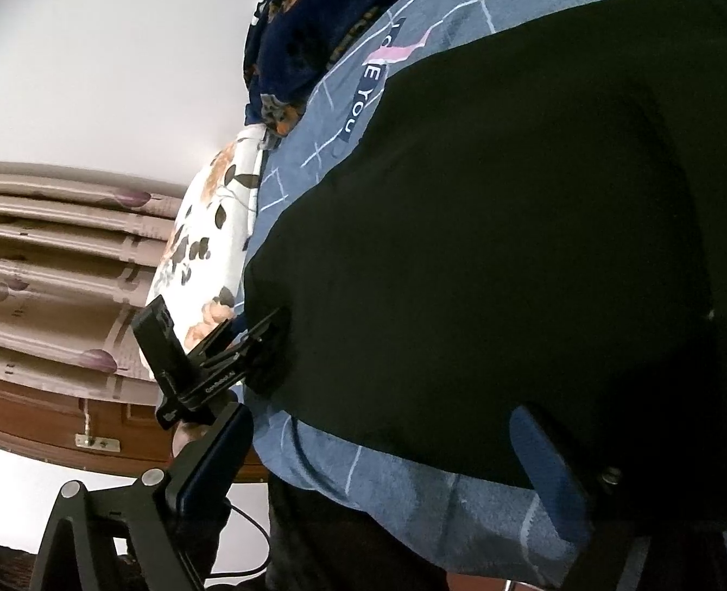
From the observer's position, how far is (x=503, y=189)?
0.404 feet

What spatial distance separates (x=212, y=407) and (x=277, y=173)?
40.3 cm

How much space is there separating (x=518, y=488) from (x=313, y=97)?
1.572ft

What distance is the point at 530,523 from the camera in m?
0.09

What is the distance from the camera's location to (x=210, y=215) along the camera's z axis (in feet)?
2.16

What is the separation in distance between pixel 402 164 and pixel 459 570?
0.21 metres

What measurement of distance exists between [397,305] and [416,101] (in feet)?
0.41

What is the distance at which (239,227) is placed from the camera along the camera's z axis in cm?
62.8

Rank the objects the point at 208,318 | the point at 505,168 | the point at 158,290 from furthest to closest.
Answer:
the point at 158,290
the point at 208,318
the point at 505,168

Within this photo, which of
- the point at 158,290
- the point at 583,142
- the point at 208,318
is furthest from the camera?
the point at 158,290

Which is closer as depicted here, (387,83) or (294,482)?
(387,83)

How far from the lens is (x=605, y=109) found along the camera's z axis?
0.278ft

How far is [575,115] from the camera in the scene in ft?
0.32

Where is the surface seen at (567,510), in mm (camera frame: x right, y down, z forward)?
(50, 53, 59)

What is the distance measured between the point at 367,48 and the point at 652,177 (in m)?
0.35

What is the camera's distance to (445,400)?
5.30 inches

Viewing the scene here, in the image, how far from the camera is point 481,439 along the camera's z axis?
0.12m

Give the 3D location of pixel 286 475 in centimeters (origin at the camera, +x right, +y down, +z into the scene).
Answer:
(-7.4, 16.7, 27.5)

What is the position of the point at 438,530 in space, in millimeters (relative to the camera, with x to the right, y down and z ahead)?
(32, 104, 119)

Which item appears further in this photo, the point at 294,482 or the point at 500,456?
the point at 294,482

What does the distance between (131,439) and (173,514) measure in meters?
1.23

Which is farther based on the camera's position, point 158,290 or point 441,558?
point 158,290

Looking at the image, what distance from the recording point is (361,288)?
0.644 ft
